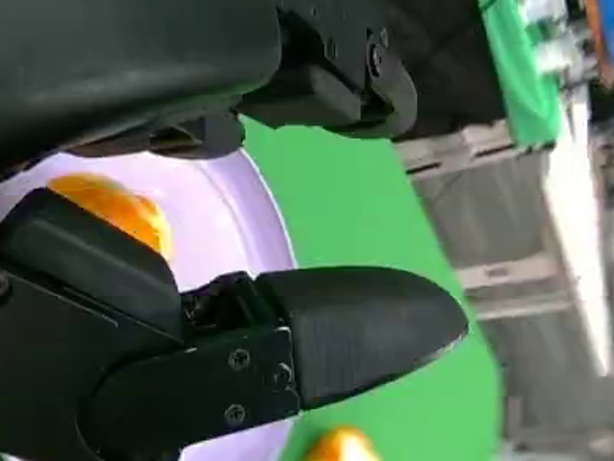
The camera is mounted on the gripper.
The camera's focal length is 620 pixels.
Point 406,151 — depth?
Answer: Point 406,151 lies at roughly 1.138 m from the camera.
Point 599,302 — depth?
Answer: Point 599,302 lies at roughly 1.444 m from the camera.
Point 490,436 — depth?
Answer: Point 490,436 lies at roughly 0.685 m from the camera.
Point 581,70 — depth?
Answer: Point 581,70 lies at roughly 1.100 m from the camera.
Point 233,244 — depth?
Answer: Point 233,244 lies at roughly 0.341 m from the camera.
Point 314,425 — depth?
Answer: Point 314,425 lies at roughly 0.389 m from the camera.
